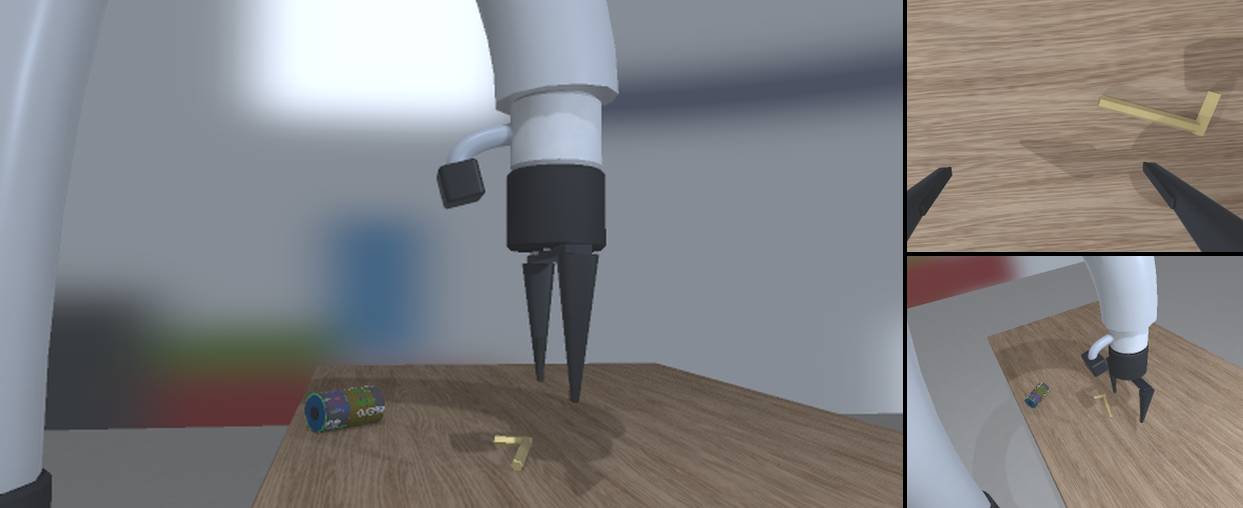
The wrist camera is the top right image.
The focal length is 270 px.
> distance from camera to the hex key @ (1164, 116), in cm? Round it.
Around 18 cm.
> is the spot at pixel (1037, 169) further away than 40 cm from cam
No.
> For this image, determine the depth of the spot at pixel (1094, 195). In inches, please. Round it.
Around 8 in.
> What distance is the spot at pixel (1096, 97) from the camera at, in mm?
Around 180 mm.
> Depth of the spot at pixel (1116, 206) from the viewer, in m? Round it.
Around 0.21 m.
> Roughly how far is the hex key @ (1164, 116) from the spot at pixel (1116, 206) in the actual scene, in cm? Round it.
Around 7 cm.
